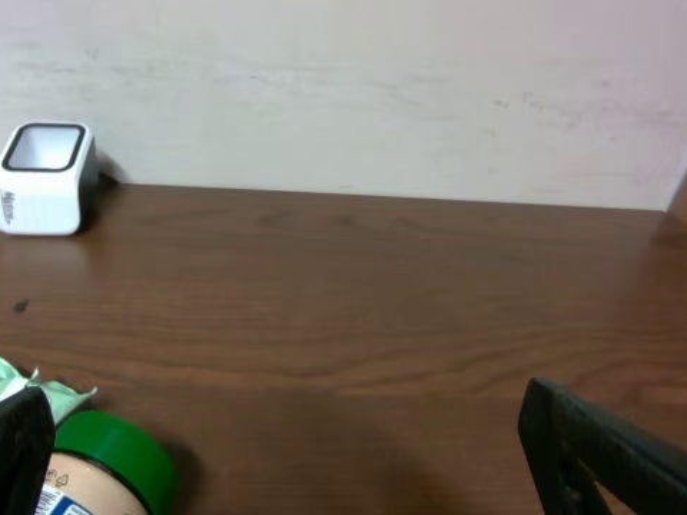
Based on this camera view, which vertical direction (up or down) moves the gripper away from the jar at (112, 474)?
Up.
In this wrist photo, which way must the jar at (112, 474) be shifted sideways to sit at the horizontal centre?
Right.
